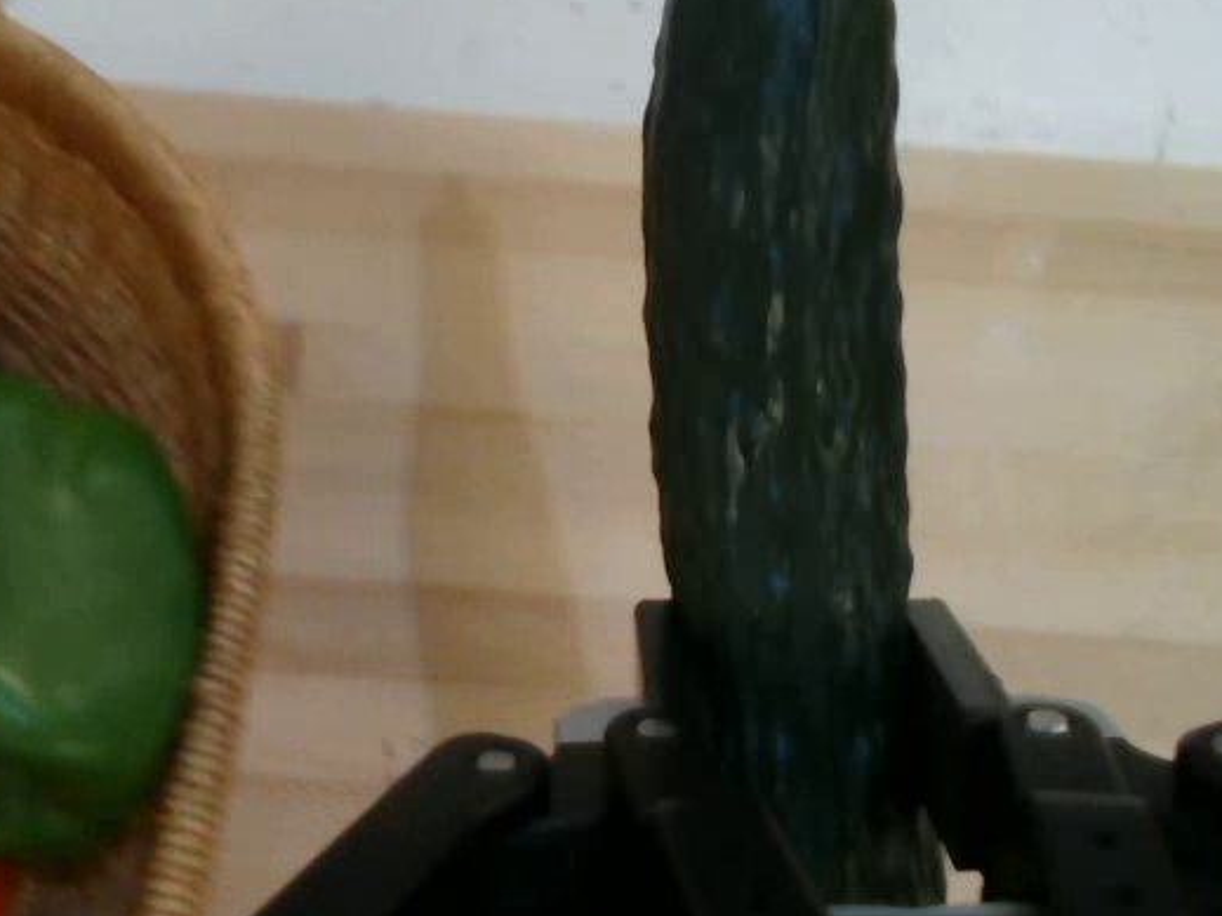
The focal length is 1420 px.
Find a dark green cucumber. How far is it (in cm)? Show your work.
Location: (771, 163)
Endpoints: (654, 395), (906, 380)
Size in pixels = √((906 − 654)² + (395 − 380)²) = 252 px
Actual size ≈ 2.9 cm
Distance from the camera = focal length × actual size / size in pixels = 1420 × 2.9 / 252 = 16.3 cm
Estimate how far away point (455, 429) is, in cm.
36.7
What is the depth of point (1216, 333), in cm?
39.1
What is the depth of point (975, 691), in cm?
14.7
